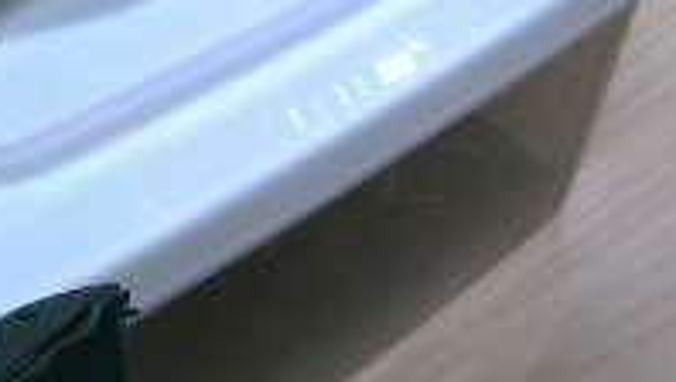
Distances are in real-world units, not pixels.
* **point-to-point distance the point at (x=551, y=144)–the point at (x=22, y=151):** 181 mm
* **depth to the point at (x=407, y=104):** 153 mm
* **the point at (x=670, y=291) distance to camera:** 258 mm
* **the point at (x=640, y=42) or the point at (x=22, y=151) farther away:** the point at (x=640, y=42)
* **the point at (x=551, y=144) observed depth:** 270 mm
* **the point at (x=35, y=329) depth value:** 77 mm
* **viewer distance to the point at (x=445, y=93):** 157 mm
